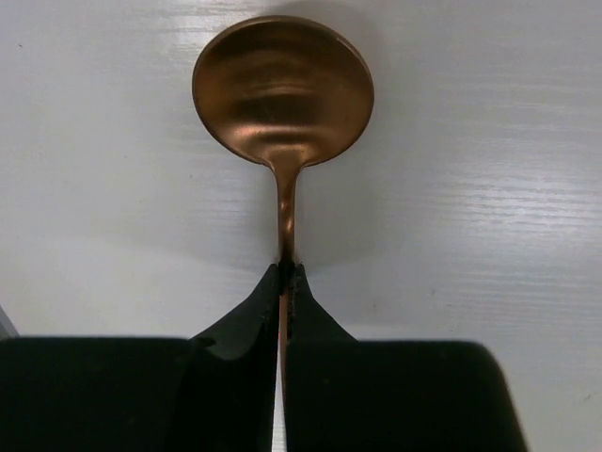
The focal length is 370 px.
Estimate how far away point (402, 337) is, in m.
0.17
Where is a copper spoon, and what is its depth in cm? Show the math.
Position in the image: (283, 89)
Edges: (246, 158), (372, 91)
Size in pixels = sqrt((372 - 246)^2 + (158 - 91)^2) = 143 px
Physical size: about 4.1 cm
Depth = focal length * physical size / size in pixels = 370 * 4.1 / 143 = 10.6 cm
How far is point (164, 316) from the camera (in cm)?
17.1
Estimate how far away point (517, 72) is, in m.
0.10
